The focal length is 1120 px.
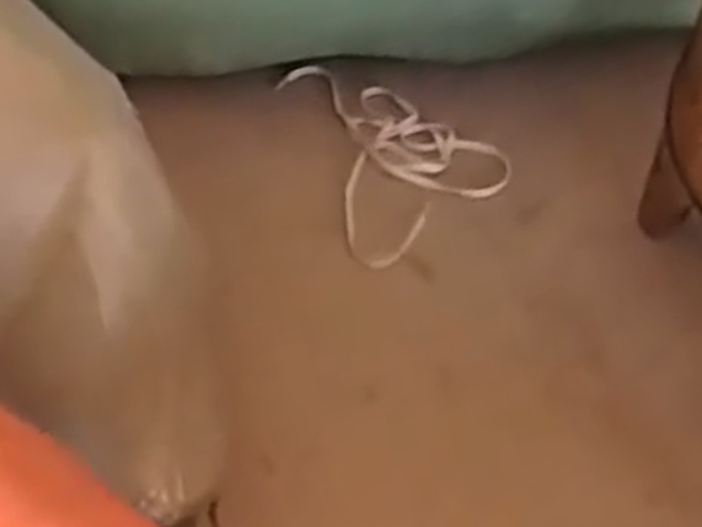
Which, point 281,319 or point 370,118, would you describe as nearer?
point 281,319

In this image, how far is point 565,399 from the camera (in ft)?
3.021

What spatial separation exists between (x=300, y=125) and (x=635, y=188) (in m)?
0.337

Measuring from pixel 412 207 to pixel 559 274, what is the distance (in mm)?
156

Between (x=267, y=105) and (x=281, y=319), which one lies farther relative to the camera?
(x=267, y=105)

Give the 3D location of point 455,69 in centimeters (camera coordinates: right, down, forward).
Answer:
(11.3, -21.1, 120.9)

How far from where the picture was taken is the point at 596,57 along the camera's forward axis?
1.210 metres

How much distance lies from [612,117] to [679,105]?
214 millimetres

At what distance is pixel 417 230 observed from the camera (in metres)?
1.051

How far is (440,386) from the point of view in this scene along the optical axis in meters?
0.928

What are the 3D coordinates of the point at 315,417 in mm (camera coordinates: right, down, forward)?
(-29, 123, 898)

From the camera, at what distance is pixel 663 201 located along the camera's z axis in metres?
1.029

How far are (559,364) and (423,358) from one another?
0.375 ft

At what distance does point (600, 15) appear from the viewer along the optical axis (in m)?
1.116

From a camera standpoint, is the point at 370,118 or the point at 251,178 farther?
the point at 370,118

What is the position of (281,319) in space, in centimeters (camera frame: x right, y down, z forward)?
(-5.8, 4.7, 93.3)

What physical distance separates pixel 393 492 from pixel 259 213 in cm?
28.4

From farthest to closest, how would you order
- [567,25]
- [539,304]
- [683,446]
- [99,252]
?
[567,25]
[539,304]
[683,446]
[99,252]

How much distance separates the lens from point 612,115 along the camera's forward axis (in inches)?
46.17

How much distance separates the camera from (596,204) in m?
1.079

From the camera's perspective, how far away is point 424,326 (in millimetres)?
970

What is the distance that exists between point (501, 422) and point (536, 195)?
0.273 m

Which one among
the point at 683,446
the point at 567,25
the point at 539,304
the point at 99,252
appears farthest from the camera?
the point at 567,25
